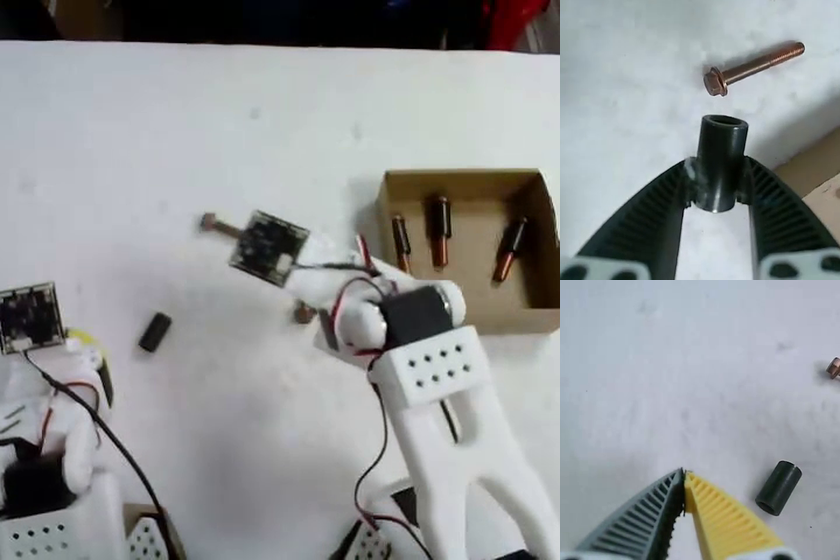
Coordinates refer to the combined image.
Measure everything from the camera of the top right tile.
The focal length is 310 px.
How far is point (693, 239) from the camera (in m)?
0.27
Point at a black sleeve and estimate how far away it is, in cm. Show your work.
Pixel: (723, 140)
Endpoints: (704, 209), (725, 116)
Apparent size = sqrt((725 - 704)**2 + (209 - 116)**2) = 95 px
Physical size ~ 4.1 cm
Depth = focal length * physical size / apparent size = 310 * 4.1 / 95 = 13.4 cm
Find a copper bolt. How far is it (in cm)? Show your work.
Pixel: (752, 69)
Endpoints: (704, 85), (800, 55)
Apparent size = sqrt((800 - 704)**2 + (85 - 55)**2) = 101 px
Physical size ~ 8.1 cm
Depth = focal length * physical size / apparent size = 310 * 8.1 / 101 = 24.9 cm
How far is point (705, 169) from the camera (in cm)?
12.7
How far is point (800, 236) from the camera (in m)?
0.09
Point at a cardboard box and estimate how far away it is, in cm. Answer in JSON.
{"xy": [834, 149], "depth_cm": 25.8}
